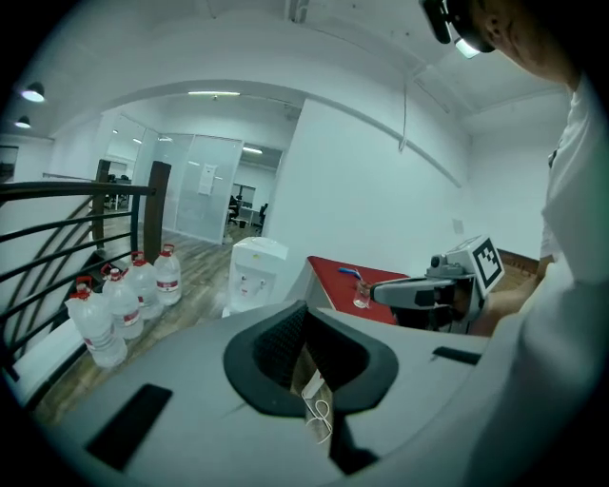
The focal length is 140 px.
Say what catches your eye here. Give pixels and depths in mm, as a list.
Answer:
- dispenser [256,273]: 784 mm

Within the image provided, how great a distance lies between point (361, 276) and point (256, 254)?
80.3 centimetres

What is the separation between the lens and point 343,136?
3.637ft

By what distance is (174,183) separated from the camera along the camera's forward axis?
2661 mm

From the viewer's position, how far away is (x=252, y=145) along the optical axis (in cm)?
284.3

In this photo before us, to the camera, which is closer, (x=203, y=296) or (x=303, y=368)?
(x=303, y=368)

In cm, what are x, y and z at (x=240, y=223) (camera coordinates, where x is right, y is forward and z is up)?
(-249.2, 544.4, 72.2)

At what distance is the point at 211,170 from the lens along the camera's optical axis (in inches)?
109.59

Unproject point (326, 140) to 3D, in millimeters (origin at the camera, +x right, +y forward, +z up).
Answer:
(207, 1101, 882)

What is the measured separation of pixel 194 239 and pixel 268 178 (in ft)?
11.716

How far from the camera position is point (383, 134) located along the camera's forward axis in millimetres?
1144

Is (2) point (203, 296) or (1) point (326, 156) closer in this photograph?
(1) point (326, 156)

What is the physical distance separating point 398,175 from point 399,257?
2.869 ft

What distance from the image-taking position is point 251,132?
106.25 inches

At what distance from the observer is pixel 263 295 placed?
2.727 feet

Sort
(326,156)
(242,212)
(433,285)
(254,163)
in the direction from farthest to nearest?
1. (242,212)
2. (254,163)
3. (326,156)
4. (433,285)

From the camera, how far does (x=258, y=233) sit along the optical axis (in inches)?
203.21

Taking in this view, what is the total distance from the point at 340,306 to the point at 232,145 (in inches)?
146.85
